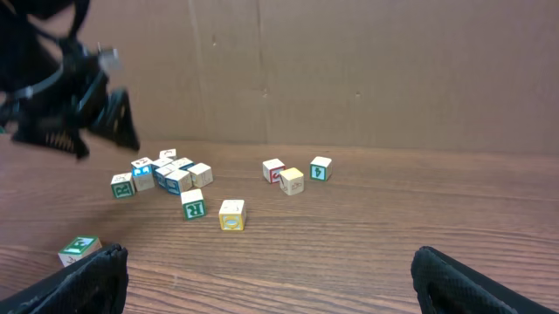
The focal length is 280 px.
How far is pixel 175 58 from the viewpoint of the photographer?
61.3cm

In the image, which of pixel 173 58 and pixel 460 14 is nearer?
pixel 460 14

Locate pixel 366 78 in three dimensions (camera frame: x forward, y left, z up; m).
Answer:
(0.548, -0.173, 0.149)

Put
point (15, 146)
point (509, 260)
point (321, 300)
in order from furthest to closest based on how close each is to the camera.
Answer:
point (15, 146)
point (509, 260)
point (321, 300)

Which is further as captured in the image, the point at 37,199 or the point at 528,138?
the point at 528,138

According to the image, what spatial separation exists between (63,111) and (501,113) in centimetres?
67.7

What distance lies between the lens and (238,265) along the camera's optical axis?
0.329 metres

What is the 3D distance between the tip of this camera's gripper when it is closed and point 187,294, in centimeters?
24.9

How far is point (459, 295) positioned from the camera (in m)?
0.072

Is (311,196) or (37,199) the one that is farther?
(37,199)

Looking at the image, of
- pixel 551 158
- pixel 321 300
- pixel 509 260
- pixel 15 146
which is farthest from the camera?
pixel 15 146

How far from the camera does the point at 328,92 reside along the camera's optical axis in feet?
1.881

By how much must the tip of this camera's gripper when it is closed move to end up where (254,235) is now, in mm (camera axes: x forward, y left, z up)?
(279, 29, -70)

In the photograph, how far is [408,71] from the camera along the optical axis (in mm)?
527

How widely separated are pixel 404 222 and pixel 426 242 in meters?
0.039

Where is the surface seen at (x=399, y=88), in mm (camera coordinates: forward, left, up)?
(543, -236, 130)

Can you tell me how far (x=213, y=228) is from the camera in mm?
389

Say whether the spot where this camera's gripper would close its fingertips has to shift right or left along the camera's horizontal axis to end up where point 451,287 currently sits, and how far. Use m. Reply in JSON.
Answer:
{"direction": "right", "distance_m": 0.047}

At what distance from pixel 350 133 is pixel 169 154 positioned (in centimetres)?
37.2

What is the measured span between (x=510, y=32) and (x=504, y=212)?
12.04 inches

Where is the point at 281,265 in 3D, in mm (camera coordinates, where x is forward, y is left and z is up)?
(325, -5, -126)

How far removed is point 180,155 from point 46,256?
302 mm

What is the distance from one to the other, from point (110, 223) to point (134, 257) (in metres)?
0.096

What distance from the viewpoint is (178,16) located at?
57.3cm

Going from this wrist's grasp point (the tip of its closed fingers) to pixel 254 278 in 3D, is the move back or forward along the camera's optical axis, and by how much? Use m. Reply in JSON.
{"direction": "forward", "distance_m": 0.216}

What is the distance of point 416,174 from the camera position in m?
0.494

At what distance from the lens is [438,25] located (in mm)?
487
